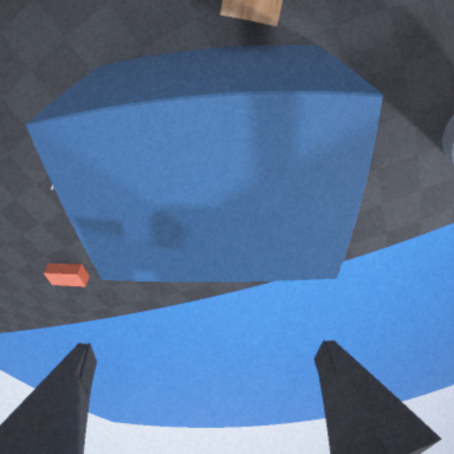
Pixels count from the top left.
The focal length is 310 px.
The TCP reaches the box at (213, 163) after a tool-frame translation of 0 cm to the right, 7 cm up and 4 cm forward.
To reach the block at (66, 274), the hand has to go left.
Projected onto the approach axis, the distance from the fingertips to the block at (66, 274) comes to 17 cm.
